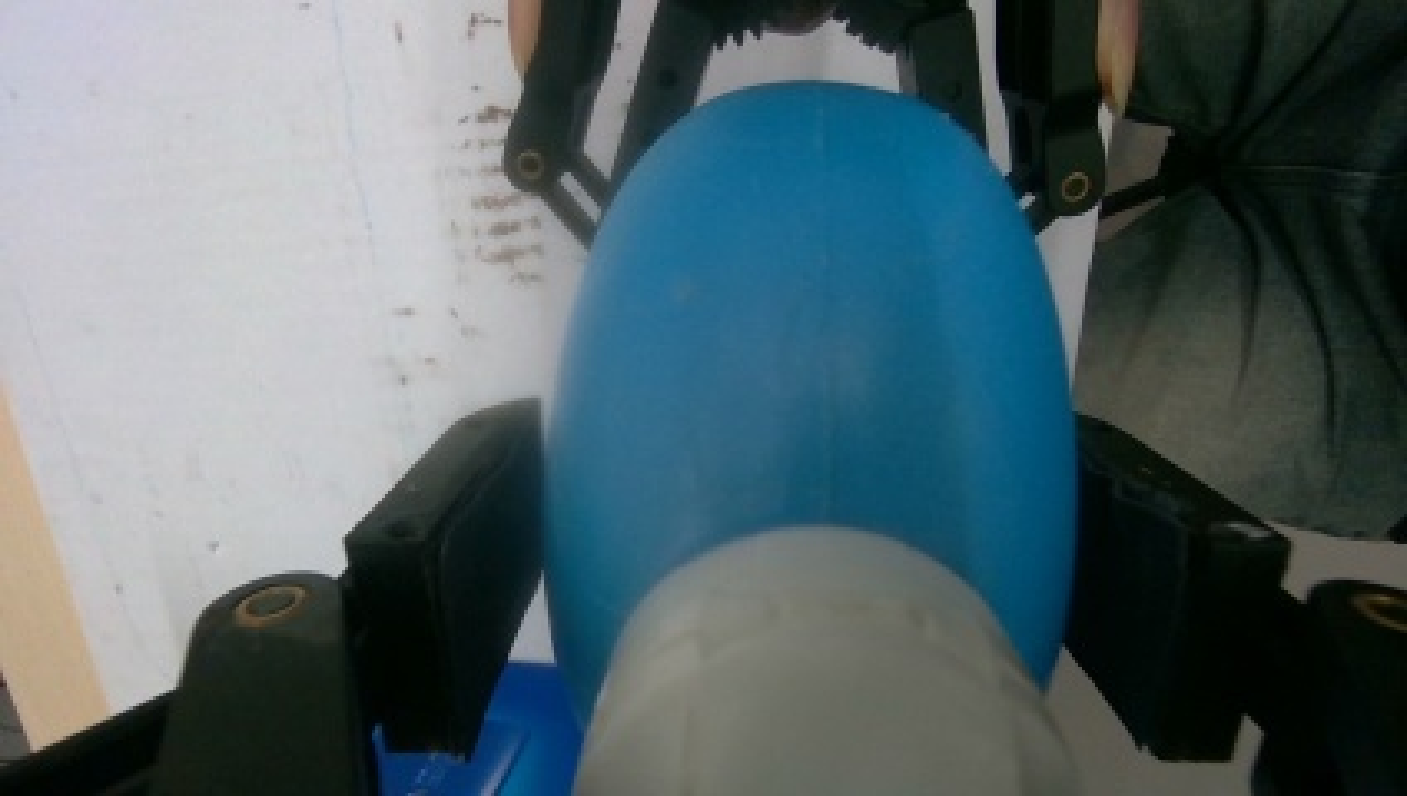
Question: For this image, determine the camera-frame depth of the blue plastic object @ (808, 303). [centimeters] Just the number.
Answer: 8.3

